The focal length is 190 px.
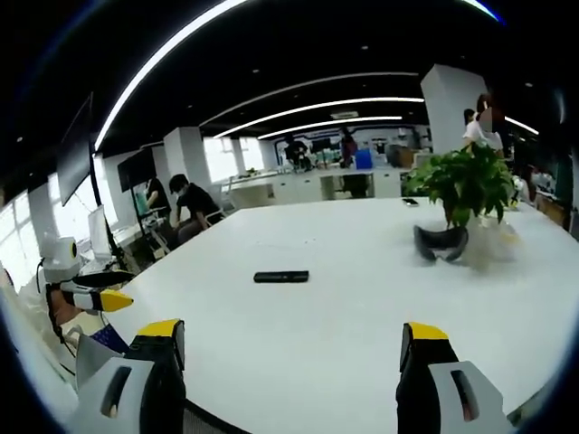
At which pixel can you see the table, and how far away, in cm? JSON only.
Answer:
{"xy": [298, 362], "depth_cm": 26.2}

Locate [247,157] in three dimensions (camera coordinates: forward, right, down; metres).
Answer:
(4.694, -1.164, -1.964)

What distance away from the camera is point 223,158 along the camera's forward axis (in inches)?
171.80

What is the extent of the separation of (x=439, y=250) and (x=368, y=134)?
5.051 metres

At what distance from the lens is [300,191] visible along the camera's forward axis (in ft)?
8.953

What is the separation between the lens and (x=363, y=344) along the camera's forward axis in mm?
267

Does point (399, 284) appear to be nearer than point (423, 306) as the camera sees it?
No

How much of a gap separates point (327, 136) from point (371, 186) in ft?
8.751

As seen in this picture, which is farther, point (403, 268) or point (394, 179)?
point (394, 179)

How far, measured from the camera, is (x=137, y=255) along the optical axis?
1.738 meters

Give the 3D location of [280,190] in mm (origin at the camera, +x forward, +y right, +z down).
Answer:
(2842, -159, -630)

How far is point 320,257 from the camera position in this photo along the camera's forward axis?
56.6cm

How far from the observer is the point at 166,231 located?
198.5 centimetres

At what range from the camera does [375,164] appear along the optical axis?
2.743 meters

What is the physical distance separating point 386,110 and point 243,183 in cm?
415.3

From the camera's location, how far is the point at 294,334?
32.0 cm

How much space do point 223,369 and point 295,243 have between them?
0.491 metres

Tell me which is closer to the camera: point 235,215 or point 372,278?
point 372,278
